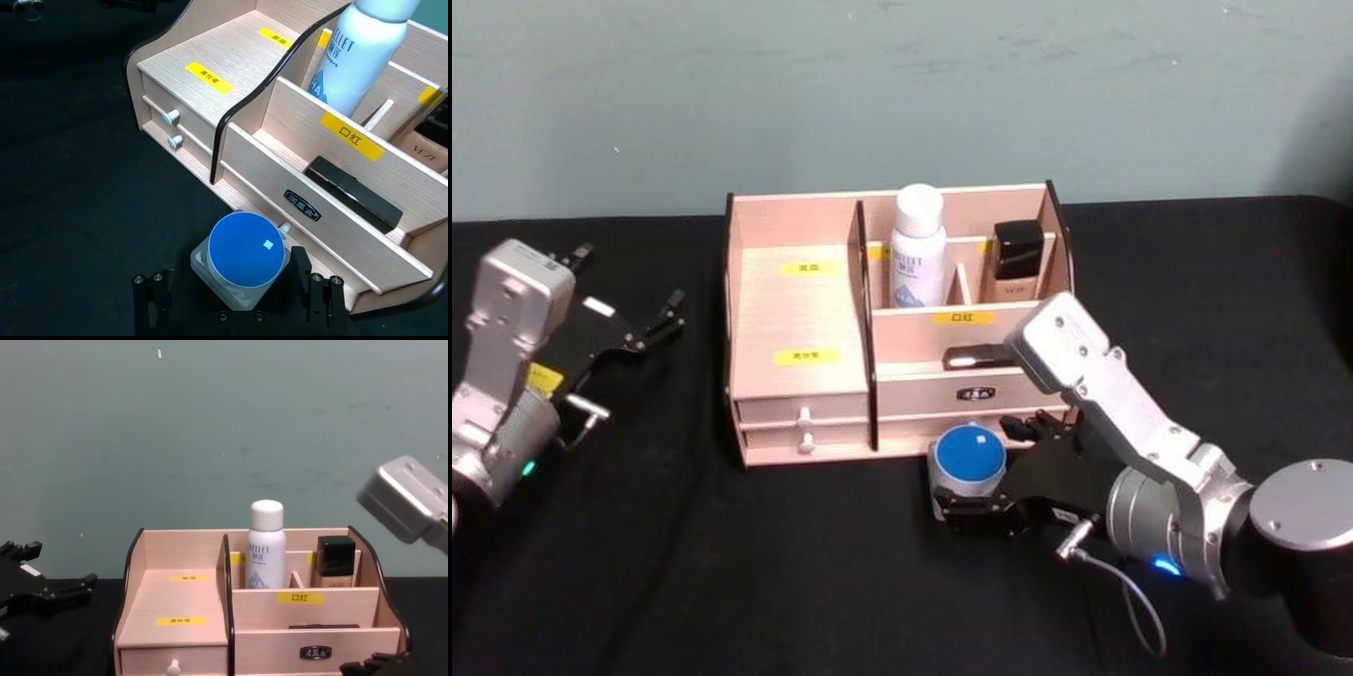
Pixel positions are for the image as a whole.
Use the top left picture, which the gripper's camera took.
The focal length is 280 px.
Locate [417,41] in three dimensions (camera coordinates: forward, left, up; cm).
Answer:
(23.6, -16.9, 10.9)

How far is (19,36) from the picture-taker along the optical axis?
0.384 meters

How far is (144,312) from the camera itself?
4.78 inches

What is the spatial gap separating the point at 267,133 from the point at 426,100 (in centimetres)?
12.8

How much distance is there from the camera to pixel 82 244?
0.766ft

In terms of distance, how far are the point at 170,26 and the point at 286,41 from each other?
0.407 ft

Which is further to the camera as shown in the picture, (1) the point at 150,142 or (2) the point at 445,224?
(1) the point at 150,142

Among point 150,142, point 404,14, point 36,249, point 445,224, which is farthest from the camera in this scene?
point 150,142

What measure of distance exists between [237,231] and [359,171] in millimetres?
108

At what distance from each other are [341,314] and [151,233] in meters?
0.171

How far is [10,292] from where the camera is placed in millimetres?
209

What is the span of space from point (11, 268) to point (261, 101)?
0.243 m

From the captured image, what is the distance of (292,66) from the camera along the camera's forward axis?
0.764 feet

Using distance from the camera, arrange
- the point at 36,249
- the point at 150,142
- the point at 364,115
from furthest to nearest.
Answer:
1. the point at 150,142
2. the point at 364,115
3. the point at 36,249

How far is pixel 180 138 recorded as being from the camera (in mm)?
279

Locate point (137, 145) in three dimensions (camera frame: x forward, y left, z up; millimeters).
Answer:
(297, 90, 25)

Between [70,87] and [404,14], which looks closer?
[404,14]

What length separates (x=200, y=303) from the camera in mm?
218

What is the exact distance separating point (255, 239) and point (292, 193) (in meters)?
0.042

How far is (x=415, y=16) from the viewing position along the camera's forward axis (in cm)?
35.8

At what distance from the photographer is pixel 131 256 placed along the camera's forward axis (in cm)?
23.2

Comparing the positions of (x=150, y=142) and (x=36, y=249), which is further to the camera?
(x=150, y=142)

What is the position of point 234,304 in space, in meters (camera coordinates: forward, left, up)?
(0.197, -0.009, -0.098)
